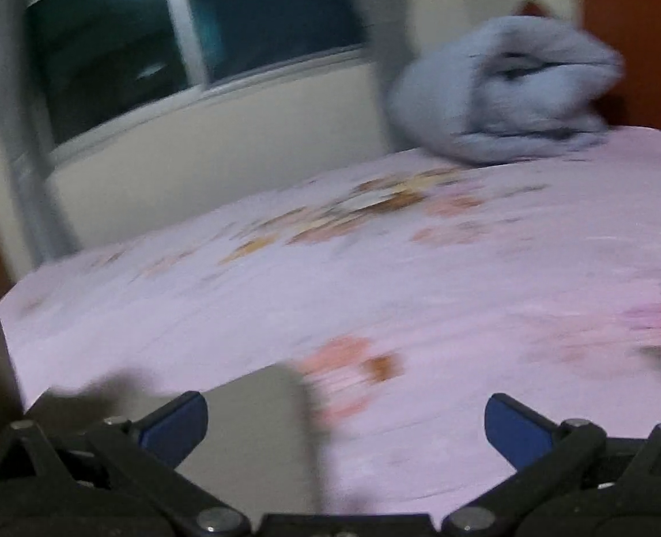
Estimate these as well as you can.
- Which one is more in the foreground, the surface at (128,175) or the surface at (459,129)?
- The surface at (459,129).
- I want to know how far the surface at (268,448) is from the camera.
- About 30 cm.
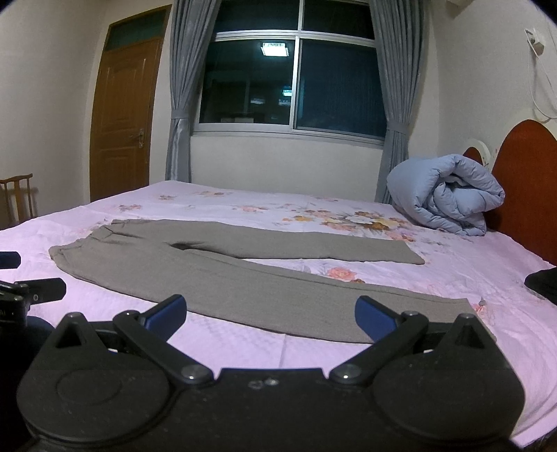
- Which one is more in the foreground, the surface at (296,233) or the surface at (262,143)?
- The surface at (296,233).
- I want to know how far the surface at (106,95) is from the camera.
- About 190 cm.
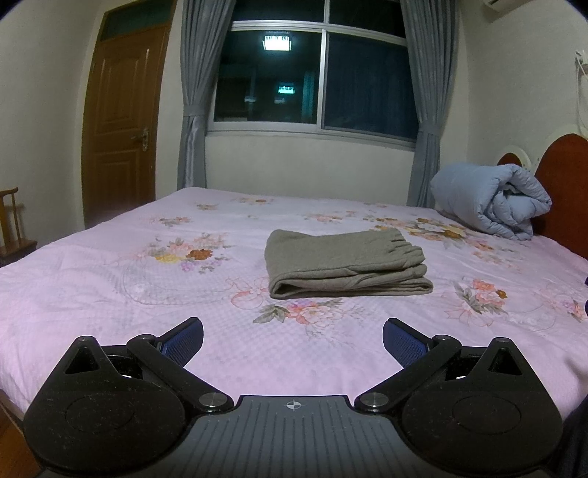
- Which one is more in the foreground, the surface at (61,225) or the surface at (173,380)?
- The surface at (173,380).
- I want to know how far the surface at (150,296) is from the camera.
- About 30 cm.
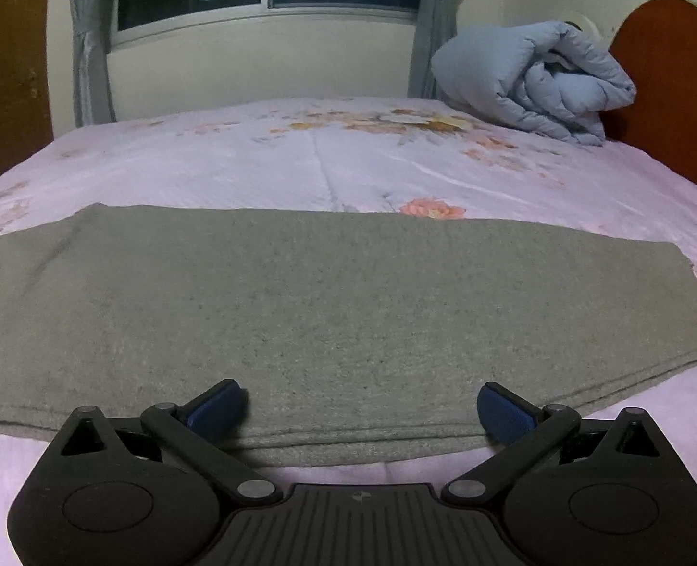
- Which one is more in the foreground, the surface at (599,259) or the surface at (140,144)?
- The surface at (599,259).
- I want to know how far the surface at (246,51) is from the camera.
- About 141 cm.
